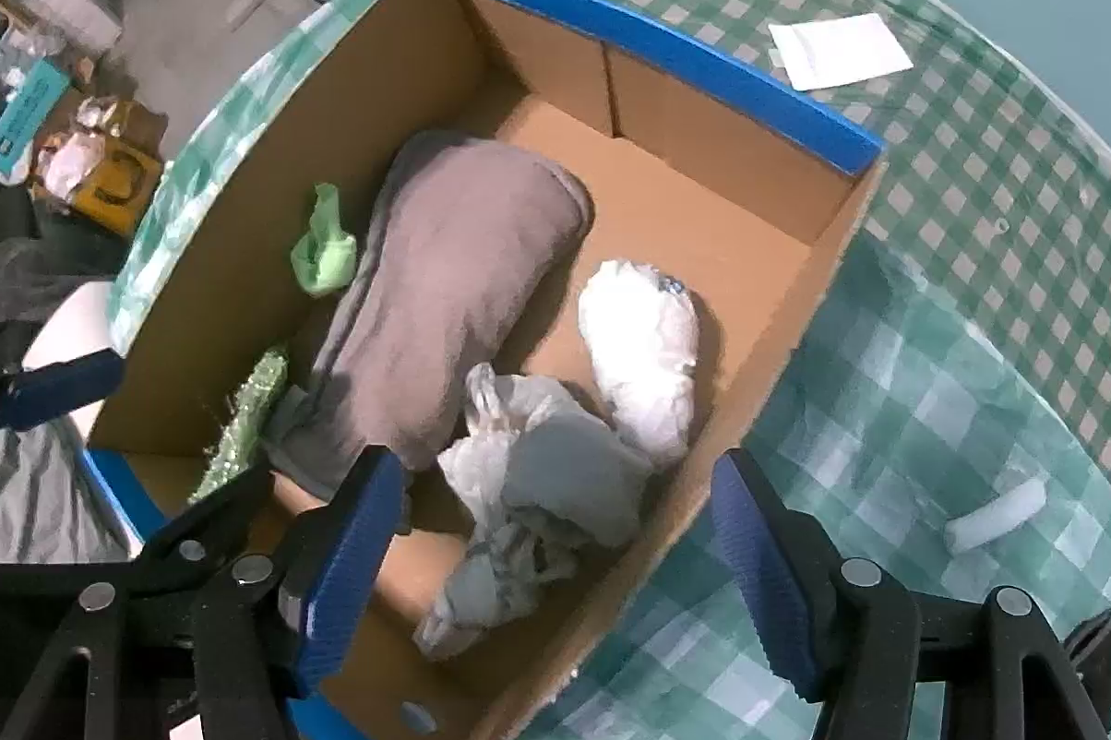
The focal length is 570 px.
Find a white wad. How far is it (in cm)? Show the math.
Location: (643, 354)
Edge pixels: (591, 364), (697, 364)
Size in pixels = 697 - 591 = 106 px
Actual size ~ 4.7 cm
Distance from the camera = focal length * actual size / size in pixels = 570 * 4.7 / 106 = 25.3 cm
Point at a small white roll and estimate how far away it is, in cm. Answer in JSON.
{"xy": [998, 518], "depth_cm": 21.8}
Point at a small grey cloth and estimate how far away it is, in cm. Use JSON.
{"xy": [579, 474], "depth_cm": 20.6}
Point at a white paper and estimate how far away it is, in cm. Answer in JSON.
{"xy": [842, 52], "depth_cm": 65.6}
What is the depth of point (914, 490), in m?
0.242
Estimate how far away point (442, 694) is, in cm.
23.7
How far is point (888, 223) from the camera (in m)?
0.591
